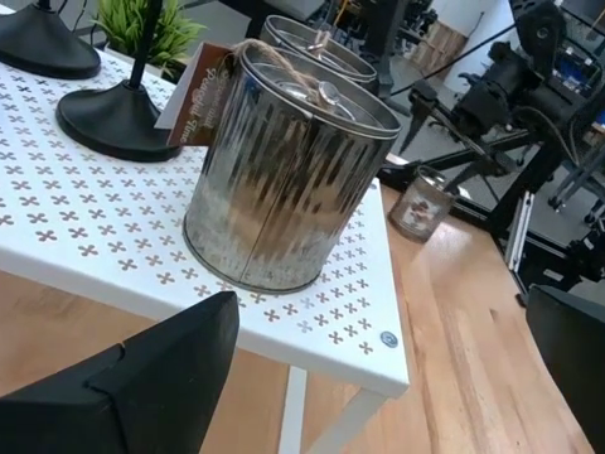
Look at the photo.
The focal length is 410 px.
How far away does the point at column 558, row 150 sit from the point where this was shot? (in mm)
668 mm
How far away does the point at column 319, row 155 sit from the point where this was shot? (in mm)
155 mm
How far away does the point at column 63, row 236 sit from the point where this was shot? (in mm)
176 mm
